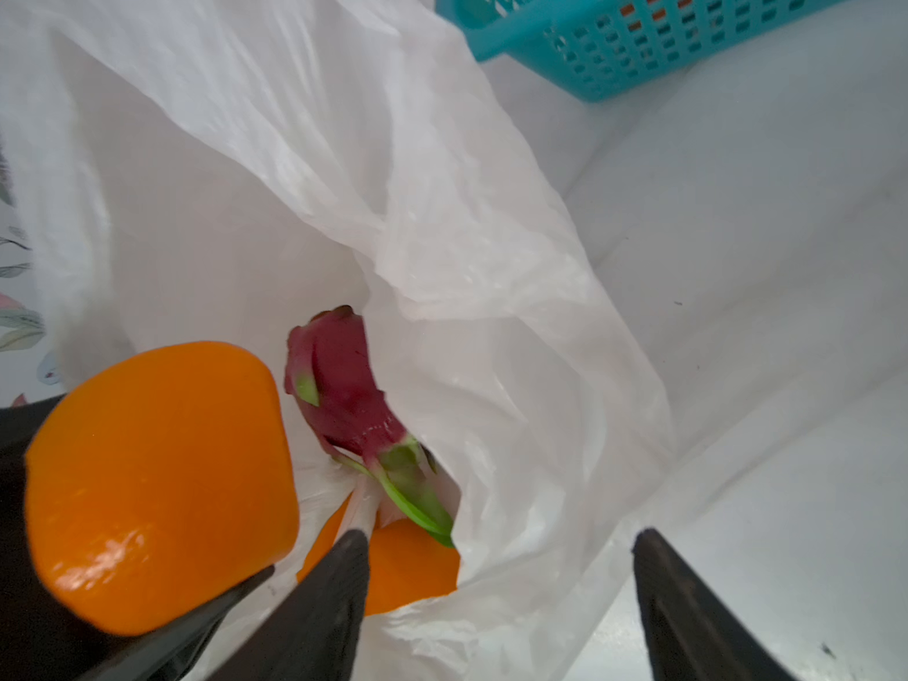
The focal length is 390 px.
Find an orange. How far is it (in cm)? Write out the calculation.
Pixel: (158, 483)
Opposite edges: (100, 372), (217, 594)
Span in the image = sqrt((217 - 100)**2 + (594 - 372)**2) = 251 px
Physical span ~ 6.0 cm
Distance = focal length * physical span / span in the image = 390 * 6.0 / 251 = 9.3 cm
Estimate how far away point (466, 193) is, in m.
0.09
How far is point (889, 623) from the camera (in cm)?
15.3
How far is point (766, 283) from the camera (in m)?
0.19
